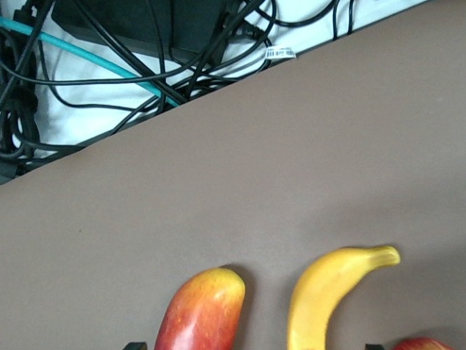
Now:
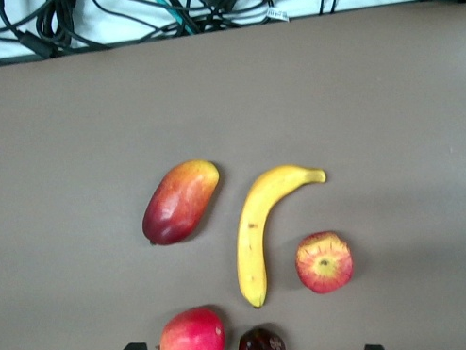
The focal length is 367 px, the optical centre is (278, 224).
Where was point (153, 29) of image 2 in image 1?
[129, 112]
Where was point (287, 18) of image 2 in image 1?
[293, 54]
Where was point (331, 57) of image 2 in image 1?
[364, 87]
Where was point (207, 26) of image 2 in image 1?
[193, 92]
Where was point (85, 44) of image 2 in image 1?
[53, 151]
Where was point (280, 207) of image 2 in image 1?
[341, 310]
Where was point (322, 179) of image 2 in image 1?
[395, 260]
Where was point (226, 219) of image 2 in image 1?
[268, 340]
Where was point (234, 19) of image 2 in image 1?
[226, 74]
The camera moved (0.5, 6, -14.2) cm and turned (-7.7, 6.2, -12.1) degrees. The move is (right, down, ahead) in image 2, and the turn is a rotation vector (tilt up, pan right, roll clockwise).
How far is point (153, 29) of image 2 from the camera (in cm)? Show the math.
In image 1: (129, 112)
Lens distortion: small
With the camera's turn undone = (129, 112) rotated by (7.7, -6.2, 12.1) degrees = (106, 11)
Disparity in x = 106 - 153 = -47 px
Pixels from centre = 106 - 278 = -172 px
Depth = (focal length · move right - pixels from centre · move ahead) / disparity = (367 · 0.5 - (-172) · (-14.2)) / (-47) = (183.5 - 2442.4) / (-47) = -2258.9 / (-47) = 48.1 cm
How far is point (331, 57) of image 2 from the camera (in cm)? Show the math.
In image 1: (364, 87)
Lens distortion: small
With the camera's turn undone = (364, 87) rotated by (7.7, -6.2, 12.1) degrees = (360, 50)
Disparity in x = 360 - 331 = 29 px
Pixels from centre = 360 - 278 = 82 px
Depth = (focal length · move right - pixels from centre · move ahead) / disparity = (367 · 0.5 - 82 · (-14.2)) / 29 = (183.5 - (-1164.4)) / 29 = 1347.9 / 29 = 46.5 cm
